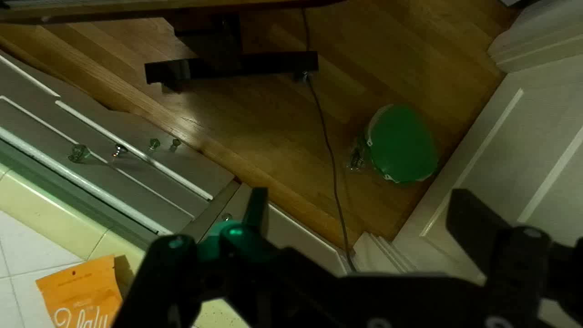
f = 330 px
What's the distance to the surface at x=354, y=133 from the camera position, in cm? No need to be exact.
From the viewpoint of this photo, the surface at x=354, y=133 is 141 centimetres away.

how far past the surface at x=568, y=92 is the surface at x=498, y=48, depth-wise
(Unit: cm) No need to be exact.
The surface at x=498, y=48 sits deeper in the scene than the surface at x=568, y=92, by 33 centimetres.

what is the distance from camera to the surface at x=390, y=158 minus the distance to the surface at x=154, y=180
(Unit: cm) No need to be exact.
Relative to the surface at x=154, y=180, the surface at x=390, y=158 is further back by 49 centimetres.

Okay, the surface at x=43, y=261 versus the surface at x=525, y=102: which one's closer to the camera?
The nearer to the camera, of the surface at x=43, y=261 and the surface at x=525, y=102, is the surface at x=43, y=261.

